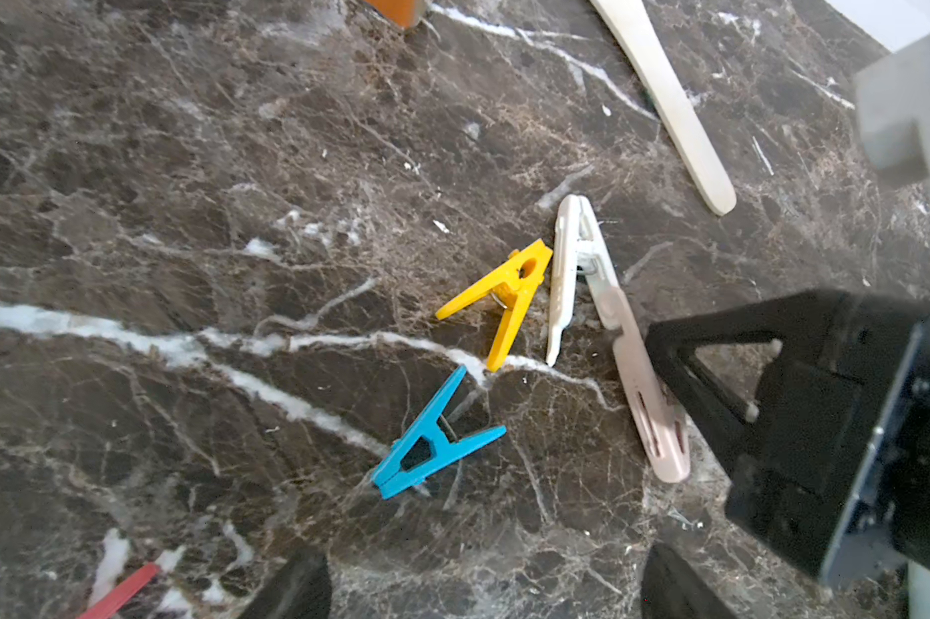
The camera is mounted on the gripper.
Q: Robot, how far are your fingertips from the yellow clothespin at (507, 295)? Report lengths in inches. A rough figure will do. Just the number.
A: 4
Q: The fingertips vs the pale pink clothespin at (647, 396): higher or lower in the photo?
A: lower
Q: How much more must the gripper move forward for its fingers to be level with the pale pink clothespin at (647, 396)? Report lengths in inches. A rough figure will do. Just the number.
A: 4
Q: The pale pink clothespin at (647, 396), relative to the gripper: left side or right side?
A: right
